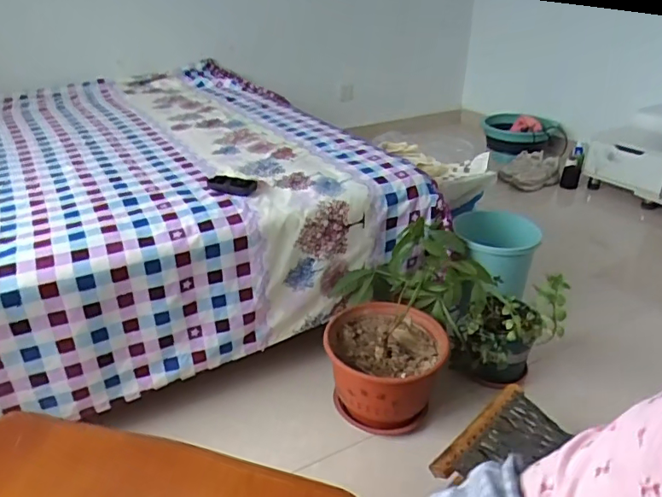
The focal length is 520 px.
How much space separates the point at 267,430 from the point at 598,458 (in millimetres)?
997

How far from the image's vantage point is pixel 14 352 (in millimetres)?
882

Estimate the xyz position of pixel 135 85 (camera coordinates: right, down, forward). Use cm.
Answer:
(-78.7, -65.3, 203.3)

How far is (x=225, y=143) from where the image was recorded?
137.8 centimetres

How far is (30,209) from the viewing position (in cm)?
105.7

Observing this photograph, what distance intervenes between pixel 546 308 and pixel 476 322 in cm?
15.7

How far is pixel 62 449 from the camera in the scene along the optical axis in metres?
0.535

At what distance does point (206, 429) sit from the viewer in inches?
44.80

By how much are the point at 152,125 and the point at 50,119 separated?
351 millimetres

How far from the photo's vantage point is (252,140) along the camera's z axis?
1.427 meters

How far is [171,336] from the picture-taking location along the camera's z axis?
3.360 ft

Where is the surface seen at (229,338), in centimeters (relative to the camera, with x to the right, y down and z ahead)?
(-21.9, 19.5, 110.6)

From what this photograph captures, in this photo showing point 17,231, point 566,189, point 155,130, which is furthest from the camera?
point 566,189

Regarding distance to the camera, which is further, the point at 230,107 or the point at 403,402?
the point at 230,107

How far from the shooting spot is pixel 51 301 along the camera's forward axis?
87.4cm

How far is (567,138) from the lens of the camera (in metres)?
2.590

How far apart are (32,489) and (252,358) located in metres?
0.678

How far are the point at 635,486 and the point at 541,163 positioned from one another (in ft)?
7.718

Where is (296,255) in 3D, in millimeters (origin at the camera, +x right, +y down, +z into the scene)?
(-74, 15, 1092)

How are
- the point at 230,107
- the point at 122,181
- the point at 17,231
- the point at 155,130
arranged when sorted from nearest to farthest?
the point at 17,231
the point at 122,181
the point at 155,130
the point at 230,107

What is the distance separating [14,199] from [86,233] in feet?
1.007

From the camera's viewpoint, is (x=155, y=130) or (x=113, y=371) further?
(x=155, y=130)

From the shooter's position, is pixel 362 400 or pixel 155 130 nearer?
pixel 362 400
